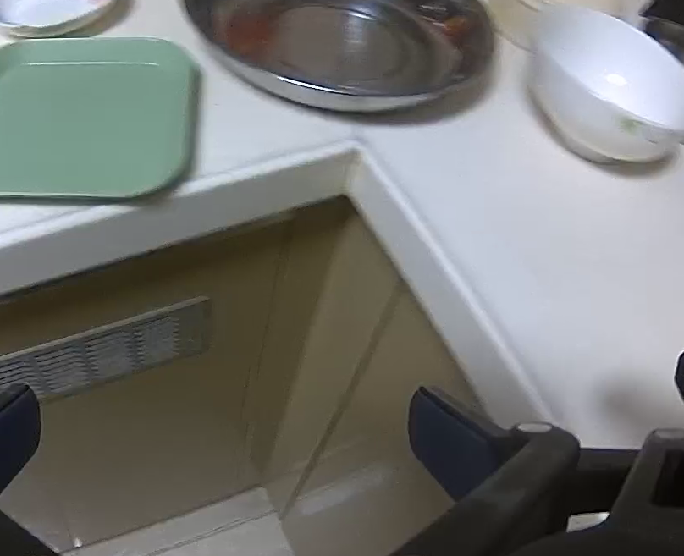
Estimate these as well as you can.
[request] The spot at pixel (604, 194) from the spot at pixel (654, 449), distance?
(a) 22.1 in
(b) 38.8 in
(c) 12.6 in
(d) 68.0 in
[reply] (c)
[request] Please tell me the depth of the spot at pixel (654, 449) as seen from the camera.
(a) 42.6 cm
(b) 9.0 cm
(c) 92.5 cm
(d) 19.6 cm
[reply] (b)
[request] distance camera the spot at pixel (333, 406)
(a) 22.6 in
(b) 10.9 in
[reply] (a)
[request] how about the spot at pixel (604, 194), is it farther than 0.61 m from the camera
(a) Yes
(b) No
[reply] (b)
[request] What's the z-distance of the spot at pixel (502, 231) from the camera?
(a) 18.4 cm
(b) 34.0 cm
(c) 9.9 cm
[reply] (b)
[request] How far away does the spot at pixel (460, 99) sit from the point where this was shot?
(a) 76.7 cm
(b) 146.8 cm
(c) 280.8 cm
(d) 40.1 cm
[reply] (d)
